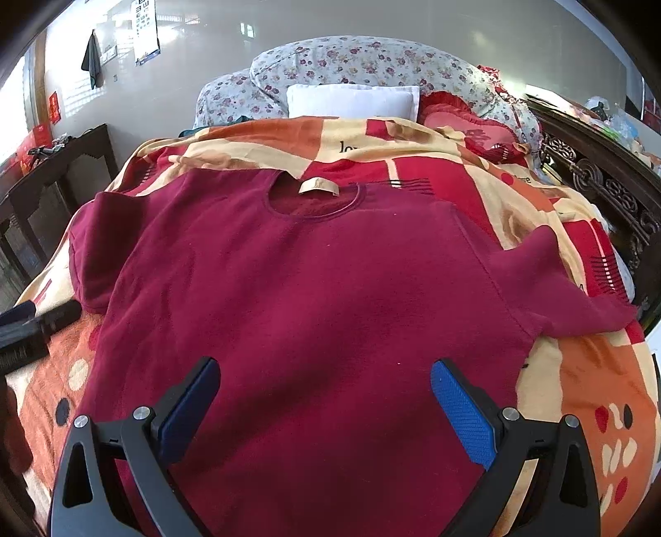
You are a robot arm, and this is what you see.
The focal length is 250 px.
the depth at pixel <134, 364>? Around 157 millimeters
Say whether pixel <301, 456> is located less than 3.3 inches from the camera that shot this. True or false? False
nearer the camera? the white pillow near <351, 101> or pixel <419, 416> Pixel <419, 416>
